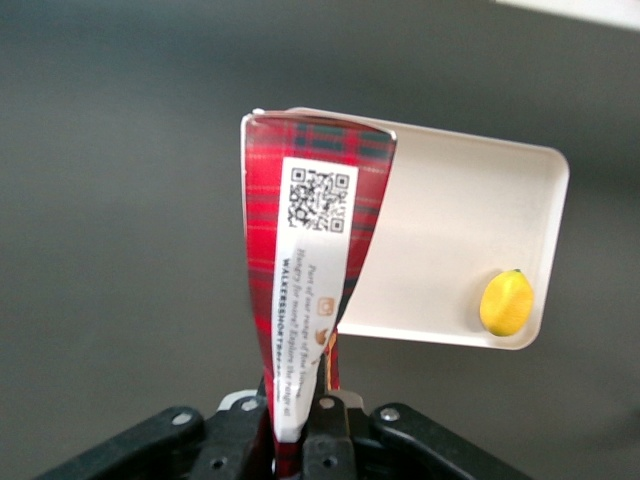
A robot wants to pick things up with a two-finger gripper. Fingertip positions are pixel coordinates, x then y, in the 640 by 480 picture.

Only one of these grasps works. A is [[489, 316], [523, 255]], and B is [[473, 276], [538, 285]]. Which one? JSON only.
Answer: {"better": "B", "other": "finger_hits_object"}

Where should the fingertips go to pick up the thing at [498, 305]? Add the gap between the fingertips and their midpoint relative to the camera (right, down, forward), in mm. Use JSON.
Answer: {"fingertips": [[475, 276], [536, 295]], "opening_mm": 89, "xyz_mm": [233, 52, 491]}

